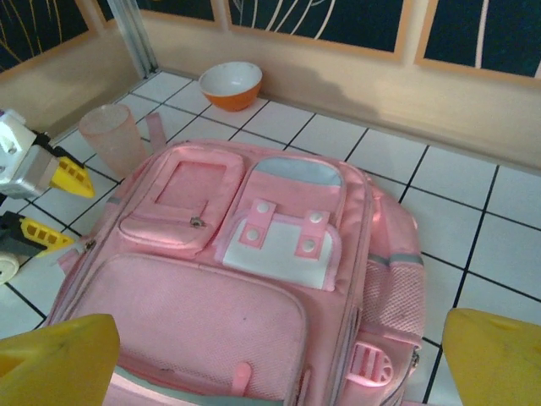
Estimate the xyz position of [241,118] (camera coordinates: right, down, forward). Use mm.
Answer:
(-53, -162, 617)

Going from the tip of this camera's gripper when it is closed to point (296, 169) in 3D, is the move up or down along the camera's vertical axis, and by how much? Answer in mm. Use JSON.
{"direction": "up", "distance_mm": 78}

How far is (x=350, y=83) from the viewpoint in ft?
1.856

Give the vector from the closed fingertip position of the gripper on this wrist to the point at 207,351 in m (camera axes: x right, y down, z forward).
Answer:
(-0.054, 0.086, 0.184)

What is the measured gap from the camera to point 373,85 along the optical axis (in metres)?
0.545

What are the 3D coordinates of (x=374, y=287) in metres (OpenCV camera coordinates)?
(0.104, 0.081, 0.333)

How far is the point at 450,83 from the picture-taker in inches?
18.88

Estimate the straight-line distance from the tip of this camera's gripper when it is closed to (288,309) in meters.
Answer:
0.203

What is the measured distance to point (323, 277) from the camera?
0.310 meters

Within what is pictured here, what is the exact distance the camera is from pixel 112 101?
714 millimetres

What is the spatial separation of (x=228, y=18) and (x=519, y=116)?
0.504 metres

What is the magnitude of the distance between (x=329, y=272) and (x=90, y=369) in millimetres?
251

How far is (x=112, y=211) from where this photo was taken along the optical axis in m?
0.417

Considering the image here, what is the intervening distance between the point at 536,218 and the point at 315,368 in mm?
354

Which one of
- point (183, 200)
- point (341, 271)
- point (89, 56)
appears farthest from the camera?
point (89, 56)

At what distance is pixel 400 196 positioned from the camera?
0.463 meters

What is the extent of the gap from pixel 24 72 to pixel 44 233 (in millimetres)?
447

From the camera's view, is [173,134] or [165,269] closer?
[165,269]

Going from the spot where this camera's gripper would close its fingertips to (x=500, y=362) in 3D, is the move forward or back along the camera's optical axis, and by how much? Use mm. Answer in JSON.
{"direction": "back", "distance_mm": 23}

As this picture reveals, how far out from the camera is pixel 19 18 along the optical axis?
0.589 m

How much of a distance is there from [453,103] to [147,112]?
0.548 m

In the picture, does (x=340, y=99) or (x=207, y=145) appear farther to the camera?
(x=340, y=99)

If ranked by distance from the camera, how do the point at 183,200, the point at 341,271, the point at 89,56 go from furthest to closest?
the point at 89,56, the point at 183,200, the point at 341,271

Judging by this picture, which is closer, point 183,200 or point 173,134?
point 183,200

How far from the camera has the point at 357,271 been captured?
12.94 inches

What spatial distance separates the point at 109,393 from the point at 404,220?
1.093 ft

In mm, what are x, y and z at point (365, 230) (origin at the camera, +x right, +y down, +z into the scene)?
(103, 26, 360)
